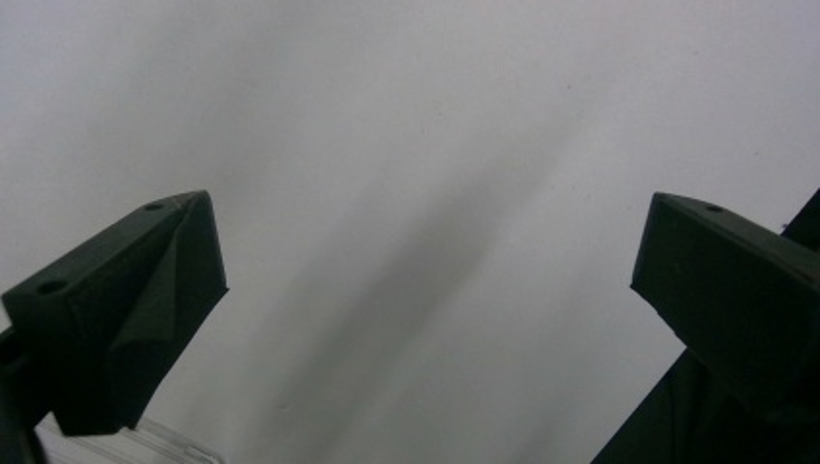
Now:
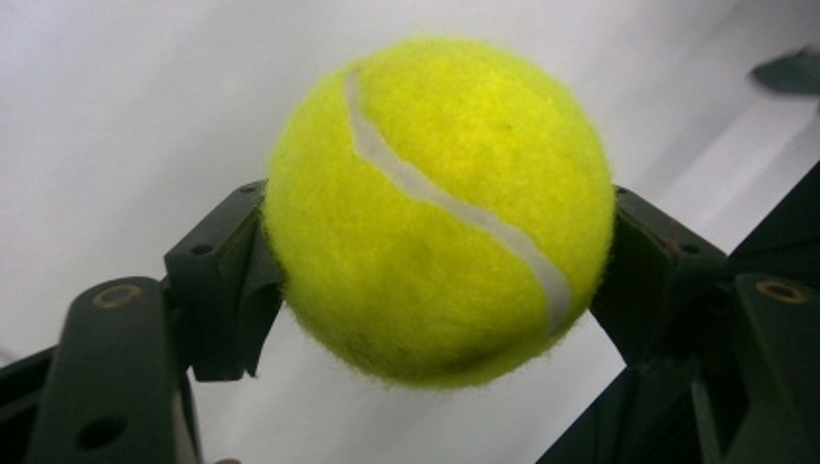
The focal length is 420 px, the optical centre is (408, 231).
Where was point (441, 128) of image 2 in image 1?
out of view
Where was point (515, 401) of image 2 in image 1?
[586, 351]
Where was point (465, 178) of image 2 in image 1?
out of view
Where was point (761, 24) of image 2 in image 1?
out of view
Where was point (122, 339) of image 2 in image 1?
on the gripper
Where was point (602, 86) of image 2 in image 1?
out of view
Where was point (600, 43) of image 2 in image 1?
out of view
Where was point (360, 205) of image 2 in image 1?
out of view
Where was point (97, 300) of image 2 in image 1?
on the gripper
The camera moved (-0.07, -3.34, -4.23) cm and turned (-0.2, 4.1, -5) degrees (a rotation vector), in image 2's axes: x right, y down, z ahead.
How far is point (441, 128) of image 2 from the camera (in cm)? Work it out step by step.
In image 1: out of view, so can't triangulate
Depth by eye ≈ 6.8 cm
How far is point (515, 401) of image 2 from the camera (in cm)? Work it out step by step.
In image 1: (586, 351)
Lens distortion: small
With the camera's turn undone = (586, 351) rotated by (0.2, -4.1, 5) degrees = (541, 360)
Disparity in y = 360 − 401 = -41 px
Pixels from centre = 360 − 231 = 129 px
Depth = (focal length × move down − pixels from centre × move ahead) ÷ disparity = (420 × (-3.34) − 129 × (-4.23)) ÷ (-41) = (-1402.8 − (-545.67)) ÷ (-41) = -857.13 ÷ (-41) = 20.9 cm
